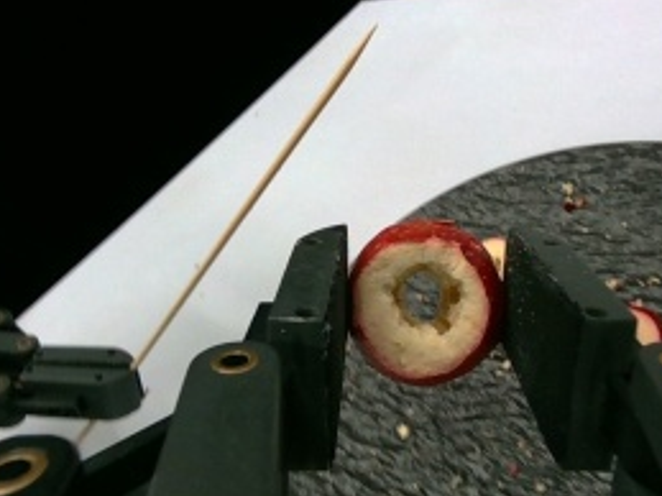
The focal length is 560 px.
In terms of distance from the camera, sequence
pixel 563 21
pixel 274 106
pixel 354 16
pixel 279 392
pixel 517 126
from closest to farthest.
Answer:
pixel 279 392
pixel 517 126
pixel 563 21
pixel 274 106
pixel 354 16

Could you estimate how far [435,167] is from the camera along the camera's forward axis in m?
0.311

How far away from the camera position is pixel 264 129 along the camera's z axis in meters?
0.499

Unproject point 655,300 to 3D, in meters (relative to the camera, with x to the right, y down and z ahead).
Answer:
(0.106, 0.017, 0.171)

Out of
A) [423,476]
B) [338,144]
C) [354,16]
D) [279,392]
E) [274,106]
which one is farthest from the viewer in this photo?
[354,16]

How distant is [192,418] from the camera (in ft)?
0.201

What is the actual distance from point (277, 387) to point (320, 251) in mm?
37

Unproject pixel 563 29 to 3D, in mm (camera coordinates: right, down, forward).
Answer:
(147, -138, 336)

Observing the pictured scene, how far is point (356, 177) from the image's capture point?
1.155 ft

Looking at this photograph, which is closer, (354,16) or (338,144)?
(338,144)

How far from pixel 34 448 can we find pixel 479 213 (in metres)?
0.201

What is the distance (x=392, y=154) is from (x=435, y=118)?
0.121 ft

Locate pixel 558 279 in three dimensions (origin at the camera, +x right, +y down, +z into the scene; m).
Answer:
(0.034, 0.005, 0.080)

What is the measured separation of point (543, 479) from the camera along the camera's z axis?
157mm

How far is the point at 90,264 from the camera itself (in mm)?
494

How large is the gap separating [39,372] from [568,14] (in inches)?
13.99

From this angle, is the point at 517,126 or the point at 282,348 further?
the point at 517,126

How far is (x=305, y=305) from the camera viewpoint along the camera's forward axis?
7.9cm

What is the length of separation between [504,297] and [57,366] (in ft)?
0.656

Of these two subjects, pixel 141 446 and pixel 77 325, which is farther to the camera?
pixel 77 325

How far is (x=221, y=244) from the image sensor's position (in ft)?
1.272

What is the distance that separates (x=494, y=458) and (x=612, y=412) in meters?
0.108

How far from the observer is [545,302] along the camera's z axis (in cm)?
8.2
